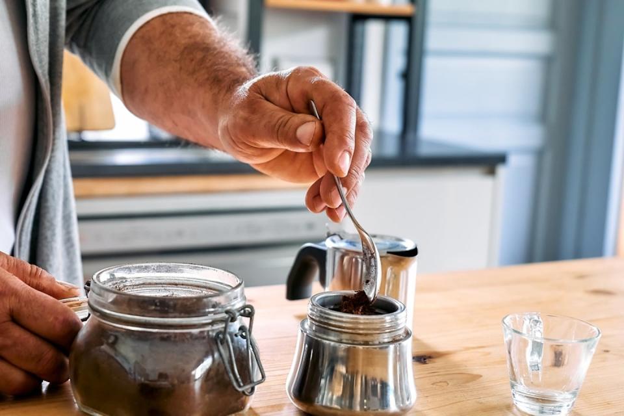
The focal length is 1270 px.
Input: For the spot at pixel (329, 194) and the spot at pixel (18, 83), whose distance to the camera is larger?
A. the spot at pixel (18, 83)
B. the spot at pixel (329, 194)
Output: A. the spot at pixel (18, 83)
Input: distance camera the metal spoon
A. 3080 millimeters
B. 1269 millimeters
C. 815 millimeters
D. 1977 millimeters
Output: C. 815 millimeters
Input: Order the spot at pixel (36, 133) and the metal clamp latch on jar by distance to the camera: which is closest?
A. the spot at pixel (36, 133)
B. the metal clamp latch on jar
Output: B. the metal clamp latch on jar
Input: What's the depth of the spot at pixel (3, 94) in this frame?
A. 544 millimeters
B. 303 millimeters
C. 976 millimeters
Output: C. 976 millimeters
